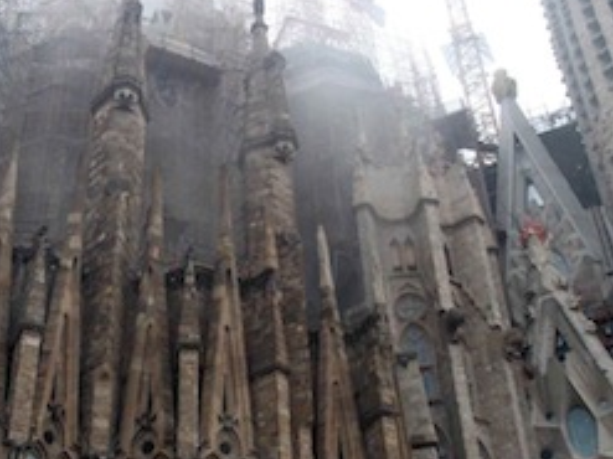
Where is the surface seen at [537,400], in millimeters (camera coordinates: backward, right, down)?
(-29509, 6167, 4576)

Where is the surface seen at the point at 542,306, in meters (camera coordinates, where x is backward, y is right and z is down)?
(-31.48, 6.72, 2.19)

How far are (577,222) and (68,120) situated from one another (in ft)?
54.6

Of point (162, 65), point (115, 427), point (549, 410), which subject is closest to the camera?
point (115, 427)

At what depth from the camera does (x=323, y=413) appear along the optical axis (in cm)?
2413

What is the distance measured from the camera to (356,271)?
1271 inches

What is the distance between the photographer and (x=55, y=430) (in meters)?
21.6

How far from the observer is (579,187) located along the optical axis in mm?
41843

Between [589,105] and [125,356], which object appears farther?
[589,105]

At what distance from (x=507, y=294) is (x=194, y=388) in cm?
1365

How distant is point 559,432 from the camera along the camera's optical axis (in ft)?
94.3

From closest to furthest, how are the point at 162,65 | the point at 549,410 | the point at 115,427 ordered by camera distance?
the point at 115,427, the point at 549,410, the point at 162,65

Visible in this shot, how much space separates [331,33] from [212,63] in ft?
39.1

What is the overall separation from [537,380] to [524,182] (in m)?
11.9

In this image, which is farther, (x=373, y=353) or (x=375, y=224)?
(x=375, y=224)

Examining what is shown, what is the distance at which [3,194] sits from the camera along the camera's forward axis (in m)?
25.9

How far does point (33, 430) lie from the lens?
69.8ft

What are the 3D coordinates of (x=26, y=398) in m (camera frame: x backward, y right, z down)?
(-21.30, -5.40, 3.25)

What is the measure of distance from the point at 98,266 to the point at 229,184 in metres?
4.61

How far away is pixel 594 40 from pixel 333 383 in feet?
59.4

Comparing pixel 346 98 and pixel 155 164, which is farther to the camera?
pixel 346 98

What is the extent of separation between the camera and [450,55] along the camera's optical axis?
61620 mm

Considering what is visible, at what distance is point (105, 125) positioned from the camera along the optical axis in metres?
28.1
